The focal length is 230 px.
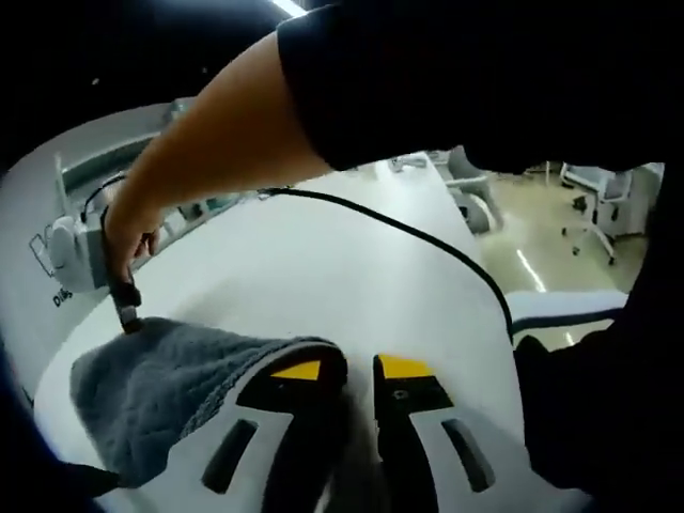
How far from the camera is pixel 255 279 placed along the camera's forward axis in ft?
0.923

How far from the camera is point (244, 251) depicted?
15.82 inches

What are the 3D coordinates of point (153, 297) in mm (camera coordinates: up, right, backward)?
(-88, -398, -338)

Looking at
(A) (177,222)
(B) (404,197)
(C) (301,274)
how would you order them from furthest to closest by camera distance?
(A) (177,222) → (B) (404,197) → (C) (301,274)

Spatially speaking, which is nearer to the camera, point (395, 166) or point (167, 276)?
point (167, 276)

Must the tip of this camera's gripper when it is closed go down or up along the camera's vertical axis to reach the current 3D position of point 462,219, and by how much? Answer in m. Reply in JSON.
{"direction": "up", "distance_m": 0.098}

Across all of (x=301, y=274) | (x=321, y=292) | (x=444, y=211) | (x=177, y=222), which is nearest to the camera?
(x=321, y=292)

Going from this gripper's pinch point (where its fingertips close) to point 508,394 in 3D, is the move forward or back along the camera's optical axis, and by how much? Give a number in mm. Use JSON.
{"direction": "back", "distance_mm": 45}

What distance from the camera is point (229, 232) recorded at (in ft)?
2.017

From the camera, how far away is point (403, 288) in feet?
0.622

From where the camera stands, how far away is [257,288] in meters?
0.261

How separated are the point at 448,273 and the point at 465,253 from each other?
3.5cm

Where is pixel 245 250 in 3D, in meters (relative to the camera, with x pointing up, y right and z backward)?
(0.009, -0.192, -0.405)

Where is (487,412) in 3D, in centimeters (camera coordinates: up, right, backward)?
(-7.9, 7.1, -7.6)

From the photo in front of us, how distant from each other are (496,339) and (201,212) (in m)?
3.302

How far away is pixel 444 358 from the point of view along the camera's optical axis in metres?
0.117

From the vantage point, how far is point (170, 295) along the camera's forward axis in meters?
0.319

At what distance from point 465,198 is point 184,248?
1.164m

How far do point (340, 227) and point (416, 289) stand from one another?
0.209m

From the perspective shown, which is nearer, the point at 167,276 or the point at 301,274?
the point at 301,274

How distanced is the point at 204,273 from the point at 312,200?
0.368m

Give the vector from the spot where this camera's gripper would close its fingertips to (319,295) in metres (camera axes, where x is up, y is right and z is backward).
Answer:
(0.012, -0.023, -0.089)

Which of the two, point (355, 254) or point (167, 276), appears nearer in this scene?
point (355, 254)

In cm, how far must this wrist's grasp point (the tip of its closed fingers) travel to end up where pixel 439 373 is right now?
6.1

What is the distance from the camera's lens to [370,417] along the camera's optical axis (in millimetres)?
97

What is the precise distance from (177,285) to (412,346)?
0.431 meters

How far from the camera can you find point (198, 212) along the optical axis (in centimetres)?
259.1
